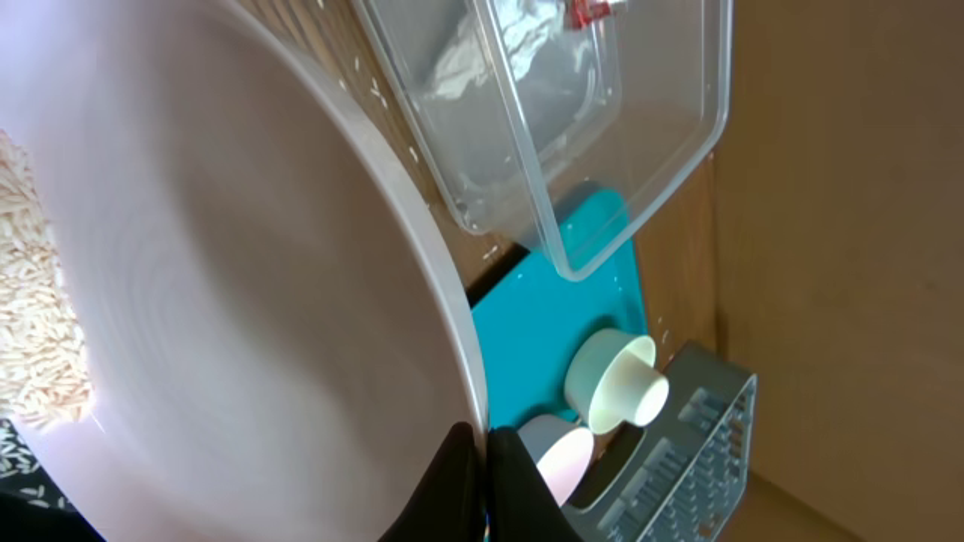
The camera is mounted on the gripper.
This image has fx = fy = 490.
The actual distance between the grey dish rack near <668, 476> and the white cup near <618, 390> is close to 9.7 inches.
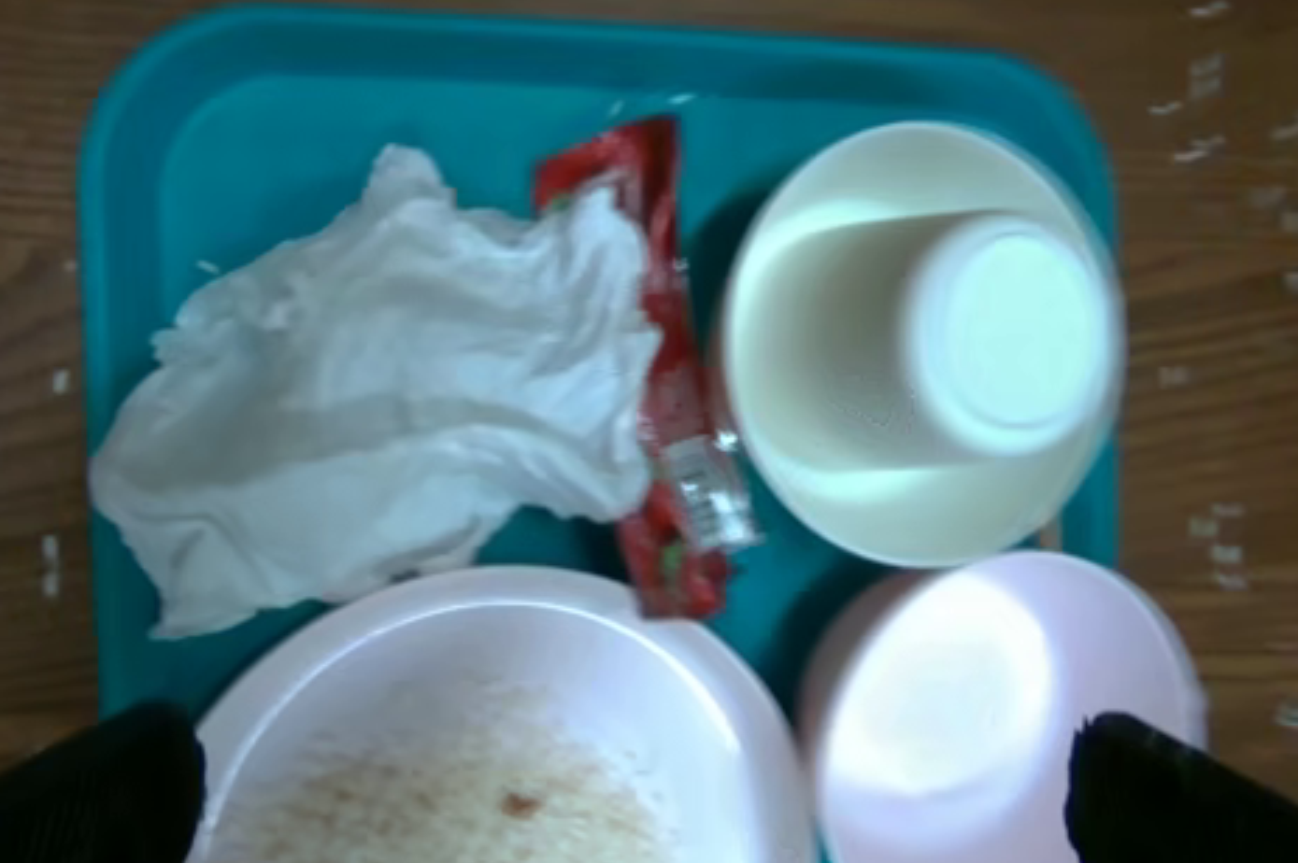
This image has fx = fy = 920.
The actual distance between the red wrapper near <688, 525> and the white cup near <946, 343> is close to 3.2 inches.
